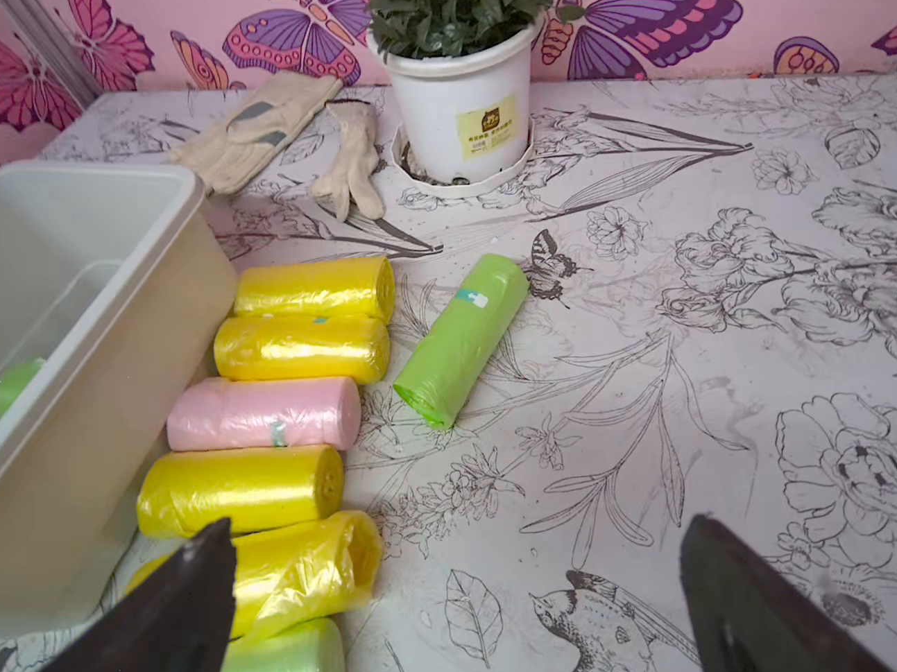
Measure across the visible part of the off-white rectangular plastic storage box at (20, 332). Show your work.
True span: about 32.4 cm
Endpoints: (20, 164), (20, 634)
Span in the image = 634 - 164 = 470 px
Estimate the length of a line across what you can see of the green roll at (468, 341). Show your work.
True span: about 4.9 cm
Endpoints: (434, 322), (491, 355)
Span in the image = sqrt((491 - 434)^2 + (355 - 322)^2) = 66 px
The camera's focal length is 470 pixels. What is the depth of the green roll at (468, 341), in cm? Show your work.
Depth = focal length * true span / span in the image = 470 * 4.9 / 66 = 34.9 cm
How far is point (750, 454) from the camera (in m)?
0.314
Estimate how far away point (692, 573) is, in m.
0.094
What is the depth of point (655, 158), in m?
0.493
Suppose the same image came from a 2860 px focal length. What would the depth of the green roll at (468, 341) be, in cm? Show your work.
Depth = focal length * true span / span in the image = 2860 * 4.9 / 66 = 212.3 cm
